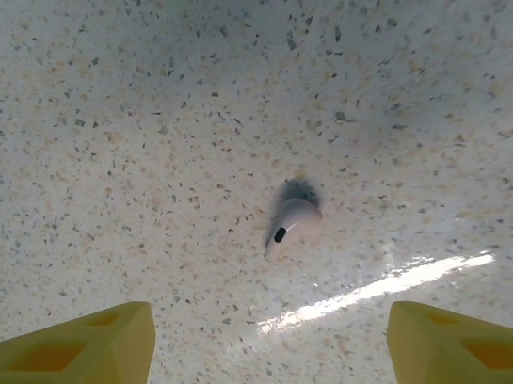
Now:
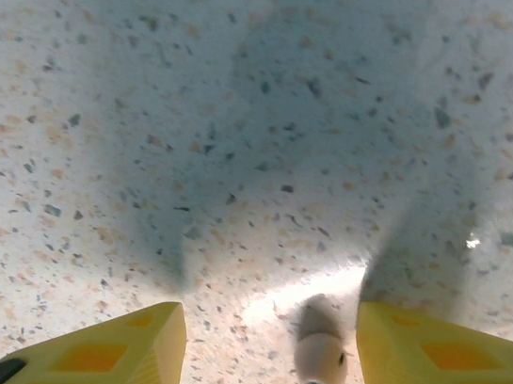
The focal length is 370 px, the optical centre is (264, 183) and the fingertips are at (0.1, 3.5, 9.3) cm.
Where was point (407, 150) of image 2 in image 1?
[276, 64]
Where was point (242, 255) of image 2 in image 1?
[192, 142]
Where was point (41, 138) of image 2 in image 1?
[75, 74]
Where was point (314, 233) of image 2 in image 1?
[232, 123]
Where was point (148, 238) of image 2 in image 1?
[137, 136]
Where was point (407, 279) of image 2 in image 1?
[289, 149]
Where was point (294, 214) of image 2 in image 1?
[219, 110]
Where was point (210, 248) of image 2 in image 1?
[173, 139]
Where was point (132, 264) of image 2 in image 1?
[127, 157]
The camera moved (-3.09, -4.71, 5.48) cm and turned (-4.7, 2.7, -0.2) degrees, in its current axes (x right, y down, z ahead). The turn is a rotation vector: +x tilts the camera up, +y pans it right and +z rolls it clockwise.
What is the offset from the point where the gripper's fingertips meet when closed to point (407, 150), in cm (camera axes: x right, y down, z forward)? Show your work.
Same point in image 1: (276, 64)
Lens distortion: small
Corrected for the turn = (276, 64) rotated by (4.7, -2.7, 0.2) degrees = (259, 30)
Parallax in x = 259 - 407 = -148 px
Pixels from centre = 259 - 264 = -5 px
Depth = (focal length * move right - pixels from centre * move ahead) / parallax = (370 * (-3.09) - (-5) * 5.48) / (-148) = (-1143.3 - (-27.4)) / (-148) = -1115.9 / (-148) = 7.5 cm
Right of the camera = (x - centre x) * depth / focal length = (407 - 264) * 7.5 / 370 = 2.9 cm
Down from the camera = (y - centre y) * depth / focal length = (150 - 183) * 7.5 / 370 = -0.7 cm
Offset = (right, down, depth) - fingertips = (2.9, -0.7, 7.5) - (0.1, 3.5, 9.3) = (2.8, -4.2, -1.8) cm
Would closing now pinch that exact spot? no
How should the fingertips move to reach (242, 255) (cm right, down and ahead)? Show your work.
Same point in image 1: (192, 142)
Lens distortion: small
Corrected for the turn = (192, 142) rotated by (4.7, -2.7, 0.2) degrees = (173, 110)
Parallax in y = 110 - 255 = -145 px
Pixels from centre = 110 - 183 = -73 px
Depth = (focal length * move down - pixels from centre * move ahead) / parallax = (370 * (-4.71) - (-73) * 5.48) / (-145) = (-1742.7 - (-400.04)) / (-145) = -1342.66 / (-145) = 9.3 cm
Right of the camera = (x - centre x) * depth / focal length = (242 - 264) * 9.3 / 370 = -0.6 cm
Down from the camera = (y - centre y) * depth / focal length = (255 - 183) * 9.3 / 370 = 1.8 cm
Offset = (right, down, depth) - fingertips = (-0.6, 1.8, 9.3) - (0.1, 3.5, 9.3) = (-0.7, -1.7, 0.0) cm
Would closing now pinch that exact spot? maybe
